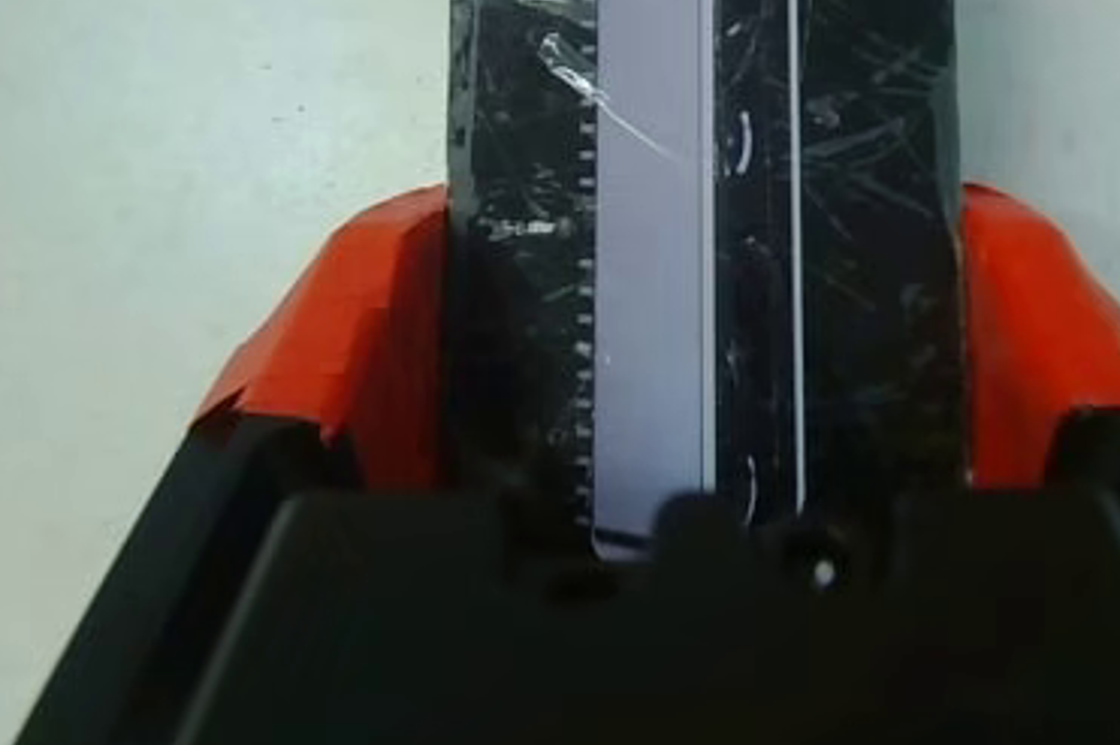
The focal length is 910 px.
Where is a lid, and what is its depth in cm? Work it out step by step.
Location: (704, 79)
Opposite edges: (450, 108), (951, 90)
Apparent size = sqrt((951 - 450)^2 + (108 - 90)^2) = 501 px
Physical size ≈ 6.1 cm
Depth = focal length * physical size / apparent size = 910 * 6.1 / 501 = 11.1 cm
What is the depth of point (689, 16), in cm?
10.9
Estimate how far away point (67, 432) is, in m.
0.129
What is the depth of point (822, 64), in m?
0.107
